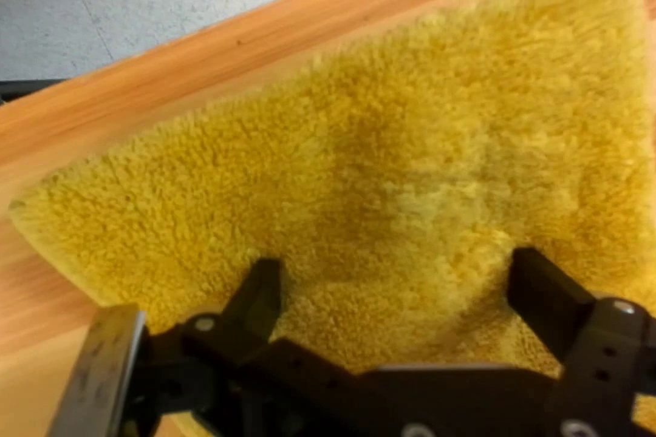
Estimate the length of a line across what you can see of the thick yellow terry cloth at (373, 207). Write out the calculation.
Real size ≈ 19.6 cm
Edges: (41, 253), (654, 169)
Apparent size = √((654 - 41)² + (253 - 169)²) = 619 px
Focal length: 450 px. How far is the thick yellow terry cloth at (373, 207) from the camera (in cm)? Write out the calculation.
Depth = focal length × real size / apparent size = 450 × 19.6 / 619 = 14.2 cm
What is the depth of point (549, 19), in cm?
13.0
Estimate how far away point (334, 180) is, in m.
0.141
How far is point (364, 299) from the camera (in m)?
0.150
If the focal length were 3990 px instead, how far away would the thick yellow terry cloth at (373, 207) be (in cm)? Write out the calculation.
Depth = focal length × real size / apparent size = 3990 × 19.6 / 619 = 126.3 cm
